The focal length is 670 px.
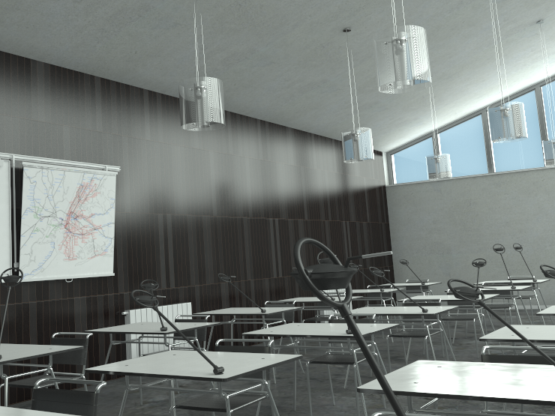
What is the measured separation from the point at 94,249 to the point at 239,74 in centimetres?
294

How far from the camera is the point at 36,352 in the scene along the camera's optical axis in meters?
4.20

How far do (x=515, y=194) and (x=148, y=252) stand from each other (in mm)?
7724

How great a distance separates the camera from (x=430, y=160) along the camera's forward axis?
1023 centimetres

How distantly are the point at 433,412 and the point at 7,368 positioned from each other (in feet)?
14.7

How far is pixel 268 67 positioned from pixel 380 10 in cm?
153

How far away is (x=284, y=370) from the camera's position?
7.02 meters

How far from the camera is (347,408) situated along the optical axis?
204 inches

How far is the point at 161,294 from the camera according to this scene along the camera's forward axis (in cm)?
770

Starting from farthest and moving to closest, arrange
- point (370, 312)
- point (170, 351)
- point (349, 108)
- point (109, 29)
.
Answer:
point (349, 108), point (109, 29), point (370, 312), point (170, 351)

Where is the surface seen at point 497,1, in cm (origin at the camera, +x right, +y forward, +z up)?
(283, 859, 266)

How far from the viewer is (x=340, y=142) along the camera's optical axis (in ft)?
40.2

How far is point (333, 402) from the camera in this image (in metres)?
5.30

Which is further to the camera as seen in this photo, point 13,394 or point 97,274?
point 97,274

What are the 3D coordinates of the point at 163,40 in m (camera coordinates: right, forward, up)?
(-1.20, 6.91, 1.77)

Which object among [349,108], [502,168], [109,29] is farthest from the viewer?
[502,168]

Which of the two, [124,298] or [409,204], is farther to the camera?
[409,204]

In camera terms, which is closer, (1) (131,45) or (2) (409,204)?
(1) (131,45)

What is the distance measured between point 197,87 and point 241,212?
4.22 meters

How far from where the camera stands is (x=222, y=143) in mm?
9051

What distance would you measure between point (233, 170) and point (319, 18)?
2.58 metres

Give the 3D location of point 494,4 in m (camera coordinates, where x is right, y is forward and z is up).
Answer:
(2.82, 8.67, 2.64)

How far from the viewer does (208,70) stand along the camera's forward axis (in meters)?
7.88
